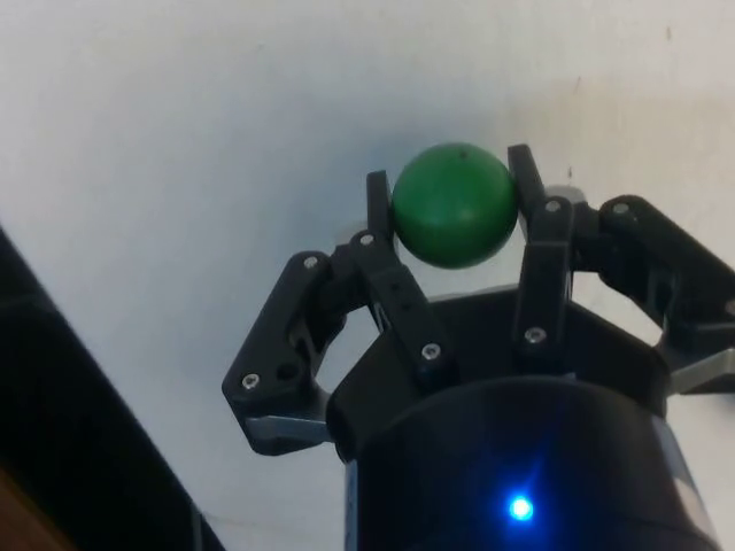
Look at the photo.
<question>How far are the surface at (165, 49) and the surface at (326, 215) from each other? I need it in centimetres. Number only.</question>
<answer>10.3</answer>
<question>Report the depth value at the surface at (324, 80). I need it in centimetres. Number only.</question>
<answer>29.2</answer>
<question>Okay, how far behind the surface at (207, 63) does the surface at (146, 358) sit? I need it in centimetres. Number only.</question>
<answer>14.4</answer>
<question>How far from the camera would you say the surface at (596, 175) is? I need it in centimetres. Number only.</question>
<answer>31.2</answer>
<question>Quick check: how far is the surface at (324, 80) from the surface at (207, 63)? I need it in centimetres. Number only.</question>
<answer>4.9</answer>
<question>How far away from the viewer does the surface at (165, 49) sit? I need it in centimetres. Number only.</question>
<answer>29.0</answer>
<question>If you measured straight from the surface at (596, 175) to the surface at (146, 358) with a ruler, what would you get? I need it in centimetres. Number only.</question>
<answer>28.6</answer>
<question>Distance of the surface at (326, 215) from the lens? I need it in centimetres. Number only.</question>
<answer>34.2</answer>
